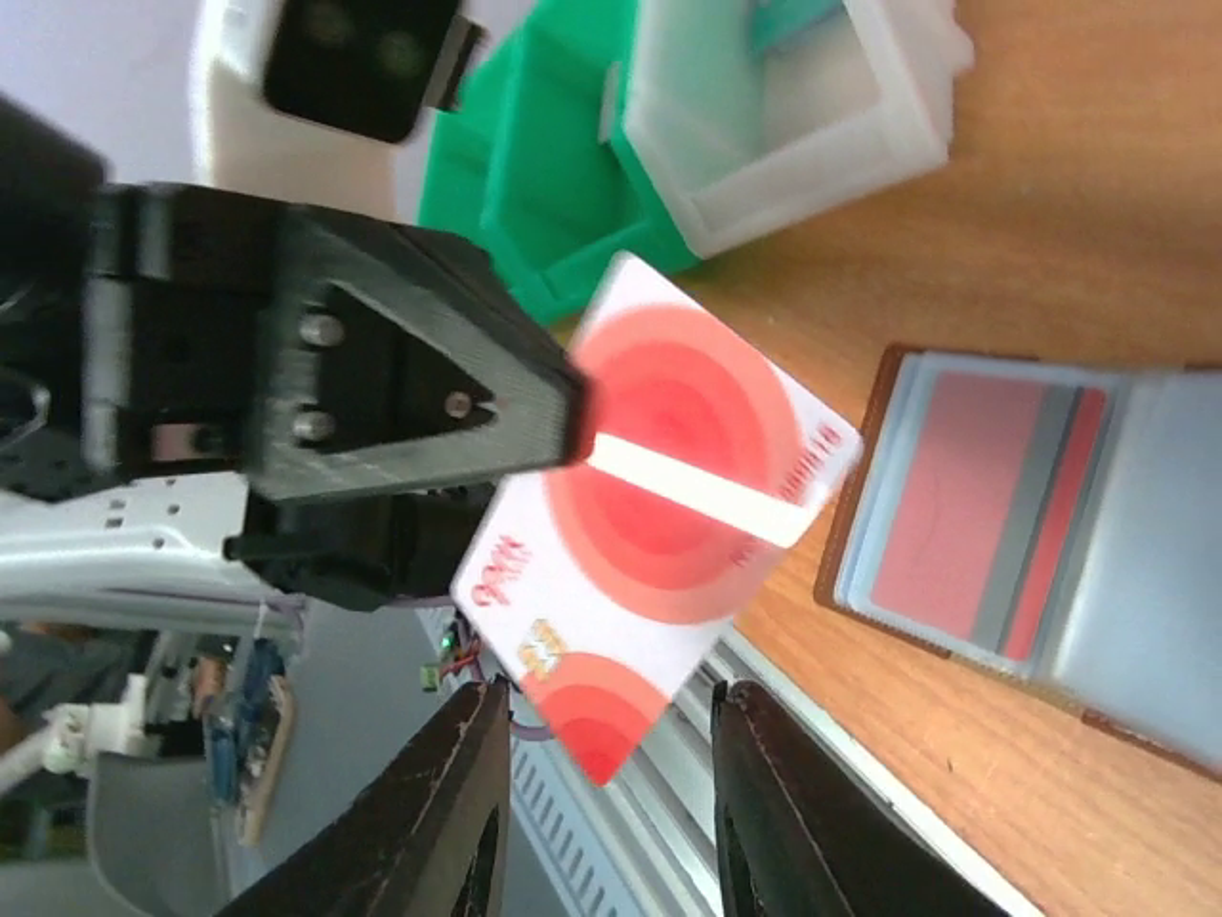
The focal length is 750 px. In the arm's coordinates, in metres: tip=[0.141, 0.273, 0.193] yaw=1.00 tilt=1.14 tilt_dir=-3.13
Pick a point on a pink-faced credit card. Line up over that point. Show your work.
Pink-faced credit card: pixel (608, 568)
Going straight down, the gripper lands at: (1125, 748)
Error right in the image ≈ -0.024 m
Error up in the image ≈ 0.028 m
Image right, in the arm's axes = (cos(yaw), sin(yaw)) = (cos(1.00), sin(1.00)) = (0.540, 0.841)
Image up, in the arm's axes = (-sin(yaw), cos(yaw)) = (-0.841, 0.540)
Move = error right · image right + error up · image up = -0.024 · (0.540, 0.841) + 0.028 · (-0.841, 0.540) = (-0.037, -0.005) m
Target = tip + move = (0.141, 0.273) + (-0.037, -0.005) = (0.104, 0.268) m
Distance to move = √((-0.037)² + (-0.005)²) = 0.037 m
Lined up to begin with (within 0.02 m)? 0.037 ≥ 0.02, so no
